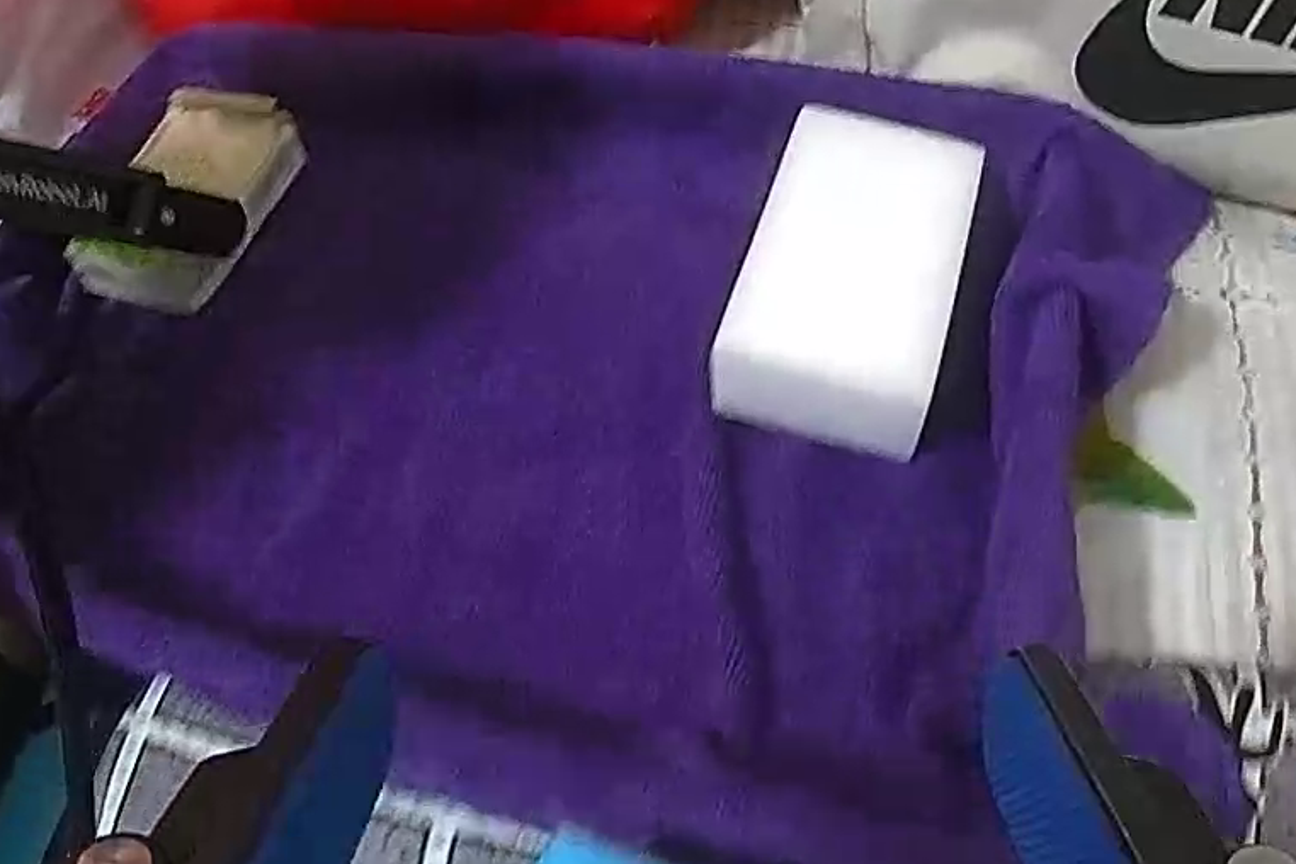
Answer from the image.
The width of the white foam block is 4.9 cm.
From the viewpoint of this photo, the purple cloth located at (436, 432) is 26.6 cm away.
The straight-line distance between the white foam block located at (834, 325) and the purple cloth located at (436, 432) is 10.7 cm.
